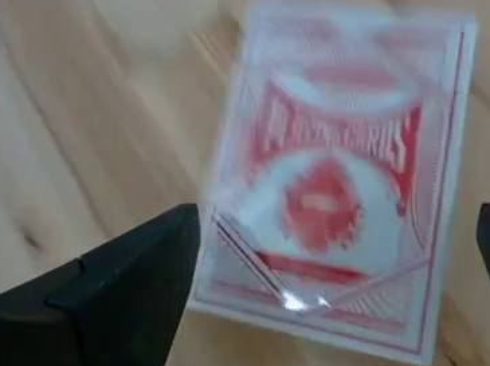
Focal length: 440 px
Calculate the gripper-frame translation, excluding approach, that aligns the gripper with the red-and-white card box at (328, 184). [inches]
left by 0.2 / up by 0.2
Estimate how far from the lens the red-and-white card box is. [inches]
4.7
